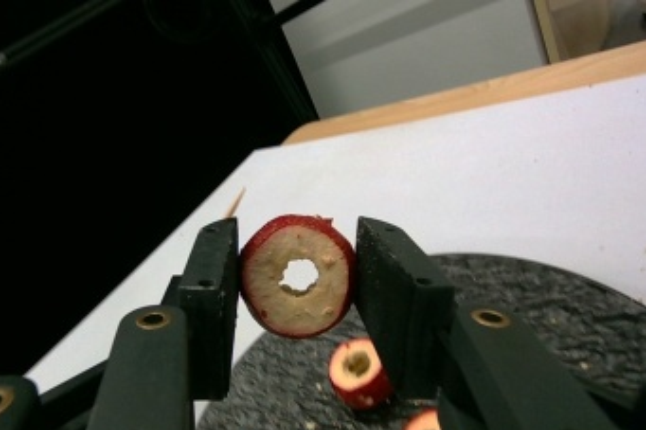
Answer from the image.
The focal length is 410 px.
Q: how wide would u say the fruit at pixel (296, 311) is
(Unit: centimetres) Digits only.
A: 2.3
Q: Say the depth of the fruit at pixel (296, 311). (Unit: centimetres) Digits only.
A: 8.5
